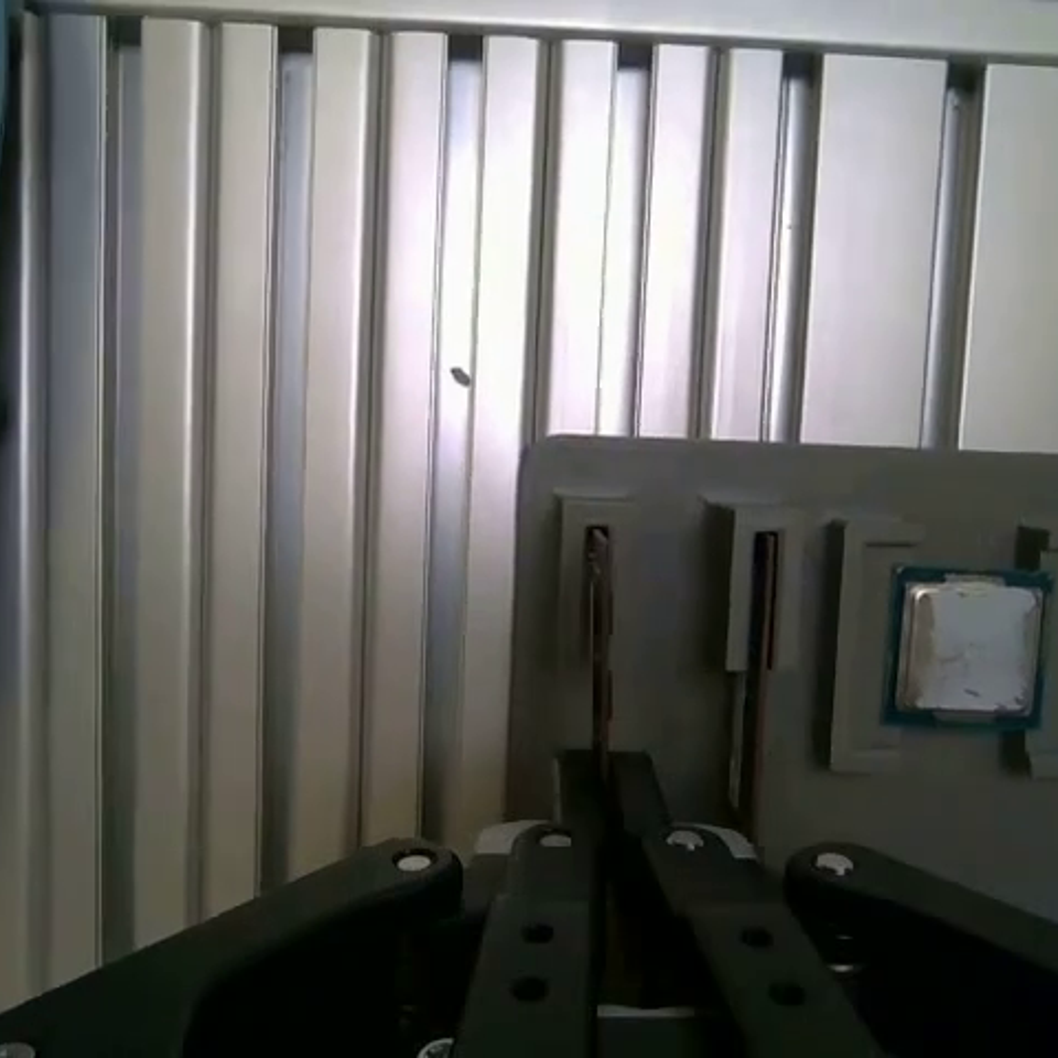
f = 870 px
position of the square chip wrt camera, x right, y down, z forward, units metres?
0.098, 0.020, 0.196
